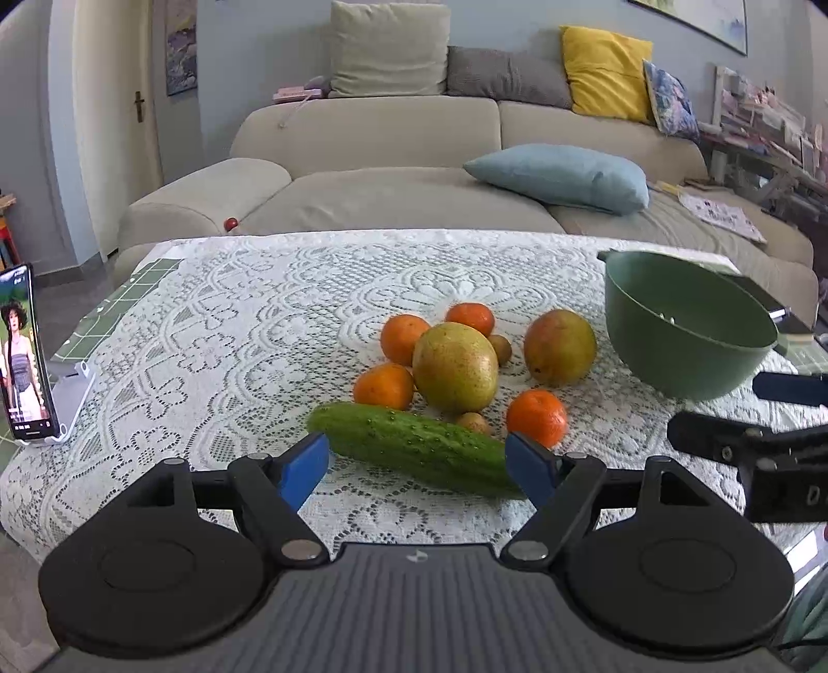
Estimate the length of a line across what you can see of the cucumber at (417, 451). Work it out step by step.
True size ≈ 3.7 cm
Opposite edges: (411, 475), (427, 418)
Size in the image = sqrt((427 - 411)^2 + (475 - 418)^2) = 59 px
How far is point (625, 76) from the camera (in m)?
1.101
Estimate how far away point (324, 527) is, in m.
0.211
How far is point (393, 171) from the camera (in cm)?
103.6
